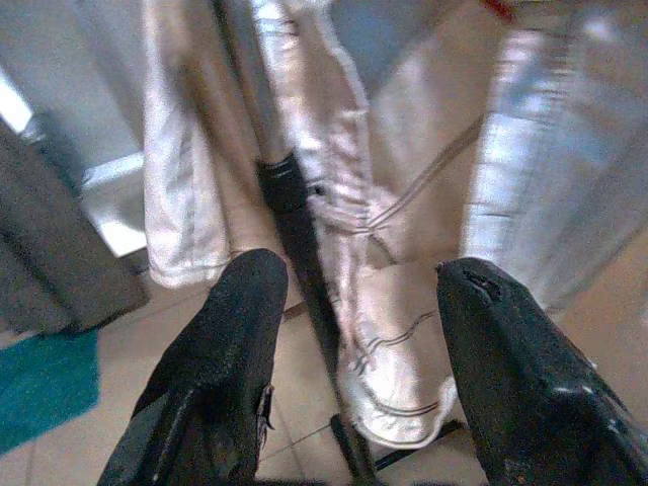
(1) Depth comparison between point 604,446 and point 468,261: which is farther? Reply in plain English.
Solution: Point 468,261 is the farther one.
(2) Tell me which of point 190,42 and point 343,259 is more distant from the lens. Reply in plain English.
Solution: Point 343,259, I'd say.
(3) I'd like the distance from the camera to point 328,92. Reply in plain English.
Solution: Maybe 0.213 meters.
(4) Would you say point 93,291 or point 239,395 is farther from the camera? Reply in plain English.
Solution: Point 93,291 is more distant.
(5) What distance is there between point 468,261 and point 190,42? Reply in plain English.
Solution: Around 0.178 meters.
